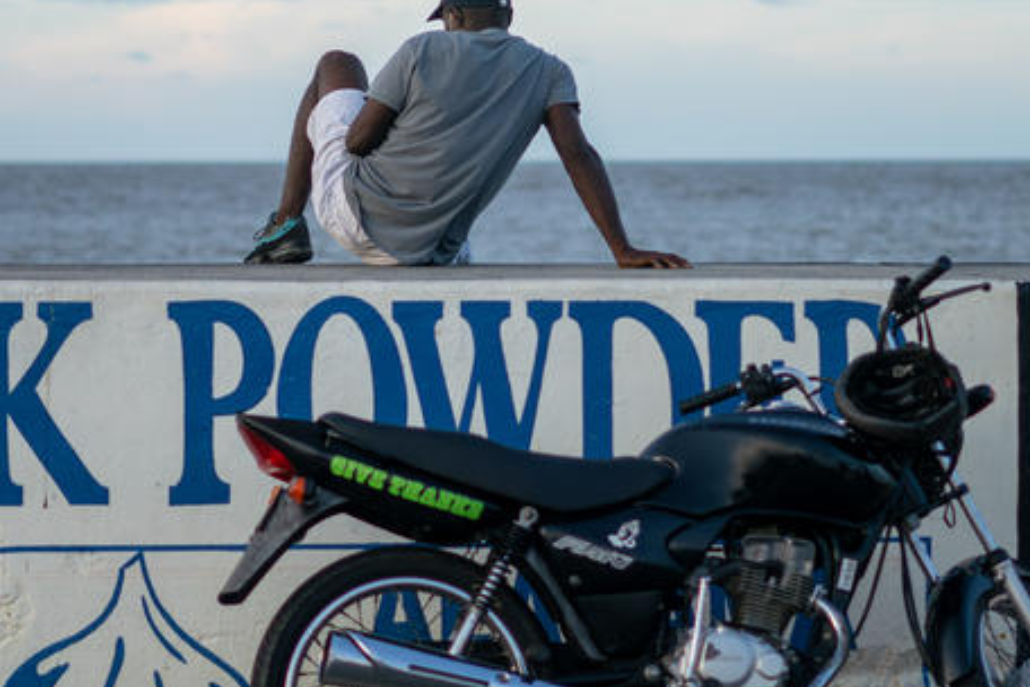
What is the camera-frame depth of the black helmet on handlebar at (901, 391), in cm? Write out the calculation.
Opposite edges: (834, 397), (966, 397)
Physical span across the view ≈ 31.6 cm
Apparent span = 966 − 834 = 132 px
Focal length ≈ 2110 px
Depth = focal length × physical span / apparent span = 2110 × 31.6 / 132 = 505.1 cm
